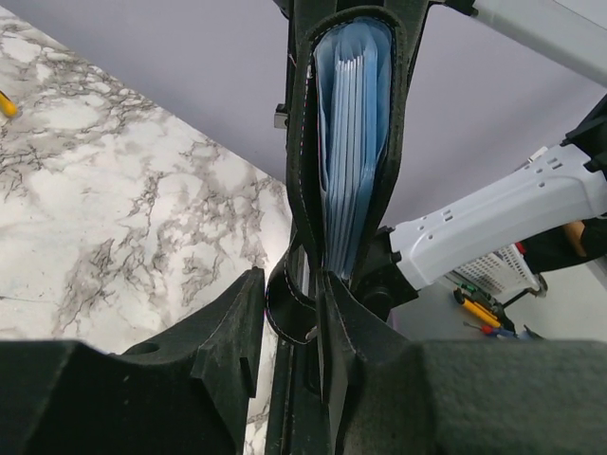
the holder at (301, 171) distance to camera: 10.2 centimeters
viewer distance to the point at (435, 337): 64.0 centimeters
straight-line distance the point at (587, 250) to the holder at (301, 171): 205.0 centimeters
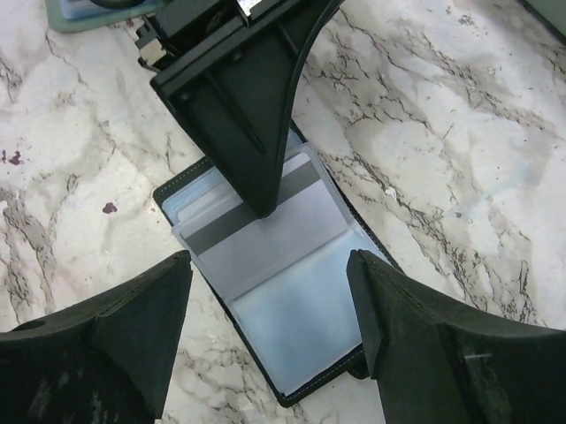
the grey-striped card at (217, 231) distance to camera: 21.4 centimeters
viewer distance to the card holder at (301, 327): 21.0 centimeters
straight-line distance the card holder at (301, 327) to the grey-striped card at (217, 231): 7.8 centimeters
